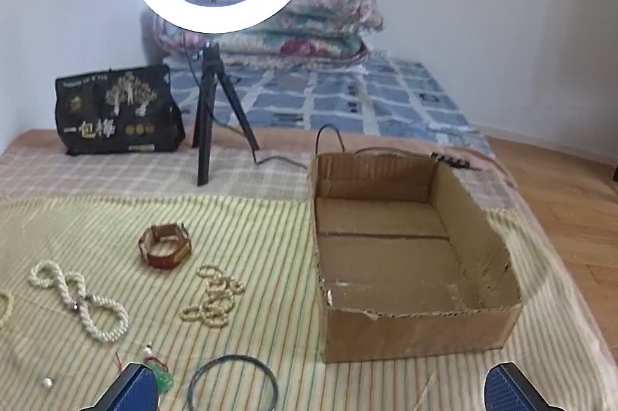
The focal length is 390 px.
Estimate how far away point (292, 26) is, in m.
1.065
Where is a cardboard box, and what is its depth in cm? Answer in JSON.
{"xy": [411, 332], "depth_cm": 27.2}
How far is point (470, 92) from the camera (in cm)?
160.0
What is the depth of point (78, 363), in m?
0.274
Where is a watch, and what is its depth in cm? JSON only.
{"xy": [166, 246], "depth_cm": 40.4}
